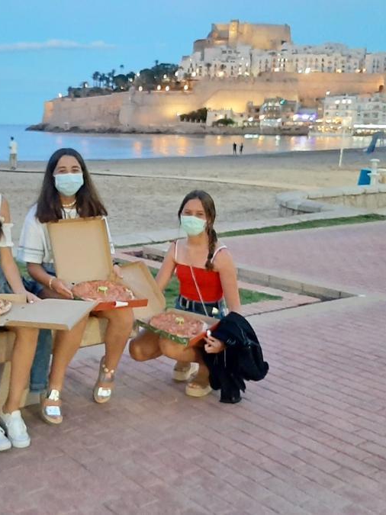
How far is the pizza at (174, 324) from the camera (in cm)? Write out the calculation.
Edges: (150, 318), (206, 330)
Actual size ≈ 35.3 cm
Size in the image = √((206 − 150)² + (330 − 318)²) = 57 px
Focal length ≈ 720 px
Distance = focal length × actual size ÷ size in the image = 720 × 35.3 ÷ 57 = 445.9 cm
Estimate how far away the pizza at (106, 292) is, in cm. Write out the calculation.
Edges: (71, 290), (131, 290)
Actual size ≈ 35.1 cm
Size in the image = 131 − 71 = 60 px
Distance = focal length × actual size ÷ size in the image = 720 × 35.1 ÷ 60 = 421.2 cm
